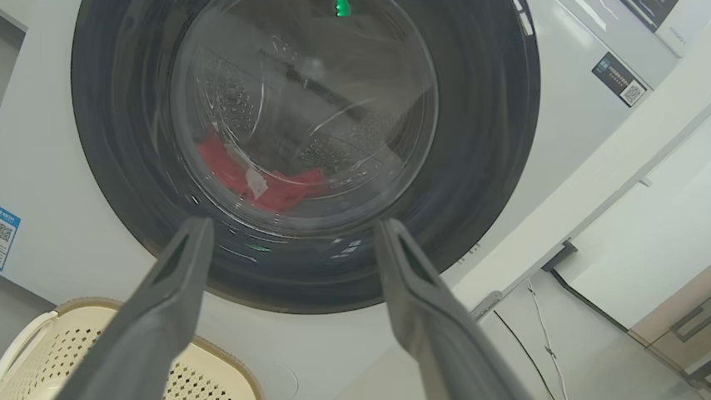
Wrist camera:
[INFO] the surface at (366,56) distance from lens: 18.3 in
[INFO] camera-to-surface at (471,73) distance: 16.4 in
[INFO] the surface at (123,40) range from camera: 15.1 in
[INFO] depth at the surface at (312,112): 19.9 in
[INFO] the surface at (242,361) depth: 23.4 in
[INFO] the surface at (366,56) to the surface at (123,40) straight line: 10.3 in
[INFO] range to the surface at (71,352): 18.7 in
